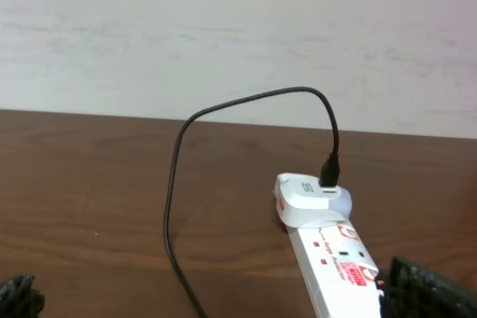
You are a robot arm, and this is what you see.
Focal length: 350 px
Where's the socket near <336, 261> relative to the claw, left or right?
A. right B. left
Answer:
A
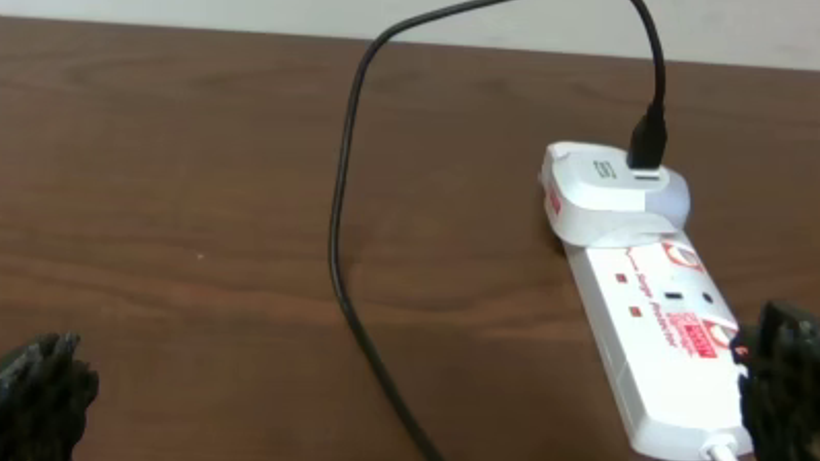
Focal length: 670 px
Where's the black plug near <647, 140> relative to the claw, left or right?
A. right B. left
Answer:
A
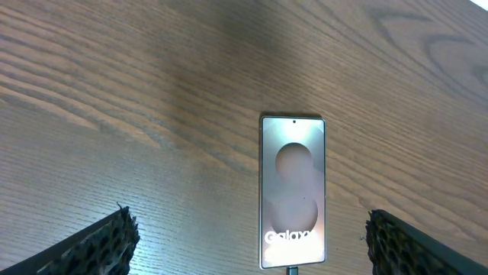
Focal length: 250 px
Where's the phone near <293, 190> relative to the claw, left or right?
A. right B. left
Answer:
A
